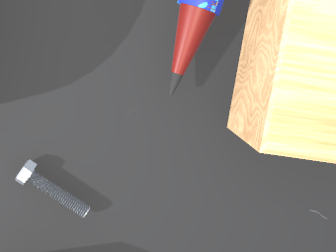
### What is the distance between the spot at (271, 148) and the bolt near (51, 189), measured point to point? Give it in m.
0.093 m

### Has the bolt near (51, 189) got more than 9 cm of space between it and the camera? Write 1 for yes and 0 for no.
1

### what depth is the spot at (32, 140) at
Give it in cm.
21.6 cm

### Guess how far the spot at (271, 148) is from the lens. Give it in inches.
6.6 in

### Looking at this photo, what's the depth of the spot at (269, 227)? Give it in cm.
23.1 cm

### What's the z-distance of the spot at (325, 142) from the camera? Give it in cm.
17.0 cm

